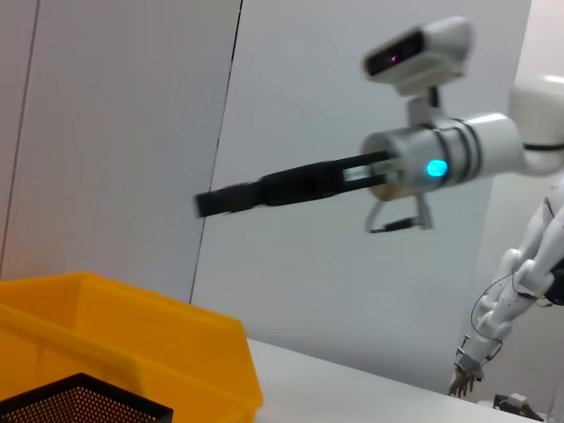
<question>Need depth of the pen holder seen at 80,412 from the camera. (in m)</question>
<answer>0.347</answer>
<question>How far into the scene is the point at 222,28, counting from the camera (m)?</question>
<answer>0.797</answer>
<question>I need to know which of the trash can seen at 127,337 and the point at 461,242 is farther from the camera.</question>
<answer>point at 461,242</answer>
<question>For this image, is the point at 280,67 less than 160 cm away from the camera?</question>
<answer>yes</answer>
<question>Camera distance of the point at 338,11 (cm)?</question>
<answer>81.0</answer>
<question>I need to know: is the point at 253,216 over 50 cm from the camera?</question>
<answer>yes</answer>
